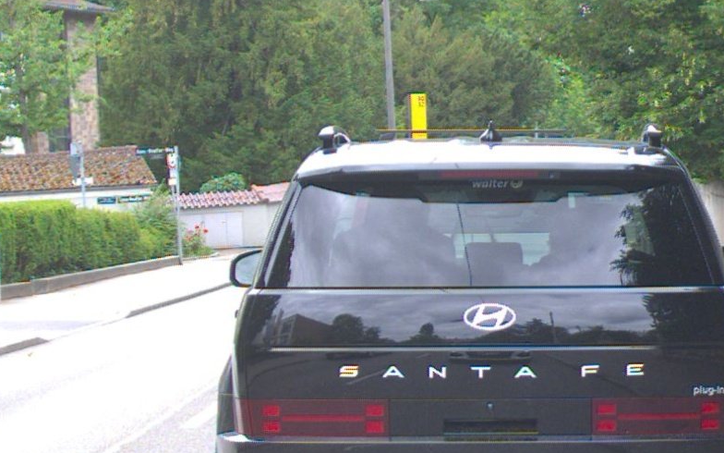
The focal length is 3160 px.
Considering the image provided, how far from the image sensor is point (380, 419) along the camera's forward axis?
980cm

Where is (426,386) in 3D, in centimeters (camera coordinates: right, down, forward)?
(20, 49, 978)

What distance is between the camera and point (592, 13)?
50497mm

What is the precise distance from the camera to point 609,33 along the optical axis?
173 feet

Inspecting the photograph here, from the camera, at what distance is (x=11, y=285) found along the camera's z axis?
50.9 meters

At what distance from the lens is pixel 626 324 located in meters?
9.84

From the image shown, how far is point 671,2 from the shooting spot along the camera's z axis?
50.6 m

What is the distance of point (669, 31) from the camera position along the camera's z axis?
56.1 meters

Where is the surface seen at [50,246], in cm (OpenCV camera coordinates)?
(-583, 36, 5966)

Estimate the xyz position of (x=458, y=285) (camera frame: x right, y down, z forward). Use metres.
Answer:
(0.36, 0.22, 11.83)

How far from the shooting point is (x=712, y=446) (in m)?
9.81

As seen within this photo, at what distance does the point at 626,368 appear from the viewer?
984 cm
